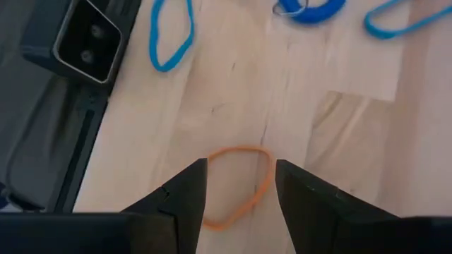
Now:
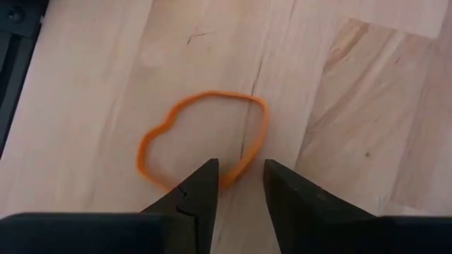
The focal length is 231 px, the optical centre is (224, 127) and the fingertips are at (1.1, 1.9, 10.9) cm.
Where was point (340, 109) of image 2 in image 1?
[327, 155]
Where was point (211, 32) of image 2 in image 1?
[228, 103]
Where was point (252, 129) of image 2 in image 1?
[262, 173]
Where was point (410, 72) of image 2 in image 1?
[377, 126]
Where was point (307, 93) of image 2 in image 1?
[301, 145]
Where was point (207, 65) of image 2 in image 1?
[227, 127]
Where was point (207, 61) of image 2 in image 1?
[227, 124]
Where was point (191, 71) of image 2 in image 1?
[215, 132]
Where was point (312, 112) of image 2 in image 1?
[306, 158]
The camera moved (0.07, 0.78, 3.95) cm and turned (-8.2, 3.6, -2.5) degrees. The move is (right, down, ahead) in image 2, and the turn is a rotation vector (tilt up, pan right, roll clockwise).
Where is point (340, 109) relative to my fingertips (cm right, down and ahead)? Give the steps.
Match in image 1: (327, 155)
Lens distortion: small
Corrected for the turn = (327, 155) rotated by (8.2, -3.6, 2.5) degrees = (309, 126)
Parallax in x = 309 − 340 = -31 px
Pixels from centre = 309 − 224 = 85 px
Depth = (focal length × move right − pixels from centre × move ahead) / parallax = (231 × 0.07 − 85 × 3.95) / (-31) = (16.17 − 335.75) / (-31) = -319.58 / (-31) = 10.3 cm
Right of the camera = (x − centre x) × depth / focal length = (340 − 224) × 10.3 / 231 = 5.2 cm
Down from the camera = (y − centre y) × depth / focal length = (109 − 127) × 10.3 / 231 = -0.8 cm
From the fingertips = (right, down, depth) − fingertips = (5.2, -0.8, 10.3) − (1.1, 1.9, 10.9) = (4.1, -2.7, -0.6) cm
If I closed now, would that point be between the fingertips? no
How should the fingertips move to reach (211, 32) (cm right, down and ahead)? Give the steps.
Match in image 1: (228, 103)
Lens distortion: small
Corrected for the turn = (228, 103) rotated by (8.2, -3.6, 2.5) degrees = (215, 69)
Parallax in y = 69 − 32 = 37 px
Pixels from centre = 69 − 127 = -58 px
Depth = (focal length × move down − pixels from centre × move ahead) / parallax = (231 × 0.78 − (-58) × 3.95) / 37 = (180.18 − (-229.1)) / 37 = 409.28 / 37 = 11.1 cm
Right of the camera = (x − centre x) × depth / focal length = (211 − 224) × 11.1 / 231 = -0.6 cm
Down from the camera = (y − centre y) × depth / focal length = (32 − 127) × 11.1 / 231 = -4.6 cm
From the fingertips = (right, down, depth) − fingertips = (-0.6, -4.6, 11.1) − (1.1, 1.9, 10.9) = (-1.7, -6.5, 0.2) cm
If I closed now, would that point be between the fingertips? no
